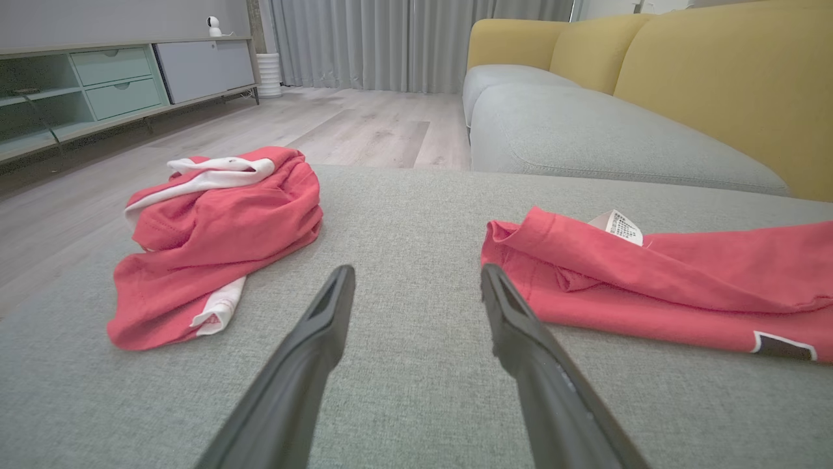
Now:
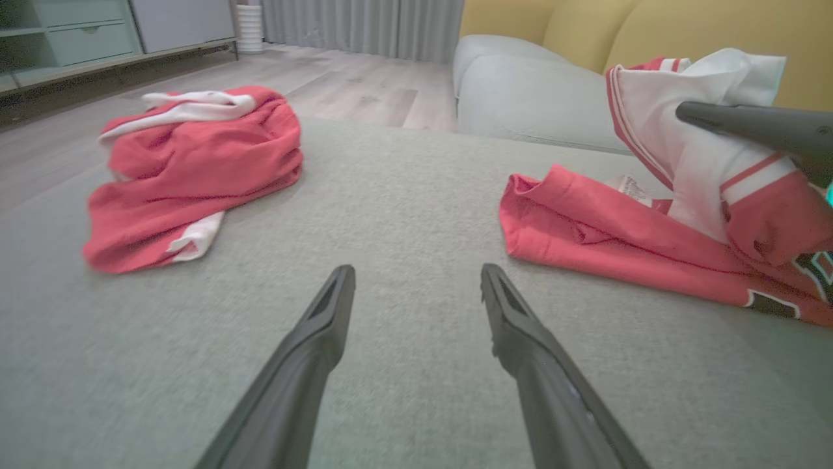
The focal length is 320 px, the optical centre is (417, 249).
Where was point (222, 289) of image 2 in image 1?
[244, 365]
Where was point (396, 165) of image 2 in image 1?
[414, 213]
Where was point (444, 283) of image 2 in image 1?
[473, 349]
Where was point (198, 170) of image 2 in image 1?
[220, 239]
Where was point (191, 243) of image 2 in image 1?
[213, 316]
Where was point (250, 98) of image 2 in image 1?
[269, 161]
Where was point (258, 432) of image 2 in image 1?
on the gripper
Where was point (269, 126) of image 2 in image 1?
[288, 186]
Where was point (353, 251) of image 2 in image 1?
[376, 315]
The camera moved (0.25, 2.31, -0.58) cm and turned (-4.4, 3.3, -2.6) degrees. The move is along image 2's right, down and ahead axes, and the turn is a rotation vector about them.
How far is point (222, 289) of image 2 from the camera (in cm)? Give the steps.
Same point in image 1: (244, 365)
Lens distortion: small
Corrected for the turn = (244, 365) rotated by (4.4, -3.3, 2.6) degrees = (219, 333)
Parallax in y = 333 - 289 = 44 px
Pixels from centre = 333 - 249 = 84 px
Depth = (focal length * move down - pixels from centre * move ahead) / parallax = (320 * 2.31 - 84 * (-0.58)) / 44 = (739.2 - (-48.72)) / 44 = 787.92 / 44 = 17.9 cm
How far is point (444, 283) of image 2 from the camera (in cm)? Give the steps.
Same point in image 1: (473, 349)
Lens distortion: small
Corrected for the turn = (473, 349) rotated by (4.4, -3.3, 2.6) degrees = (449, 324)
Parallax in y = 324 - 283 = 41 px
Pixels from centre = 324 - 249 = 75 px
Depth = (focal length * move down - pixels from centre * move ahead) / parallax = (320 * 2.31 - 75 * (-0.58)) / 41 = (739.2 - (-43.5)) / 41 = 782.7 / 41 = 19.1 cm
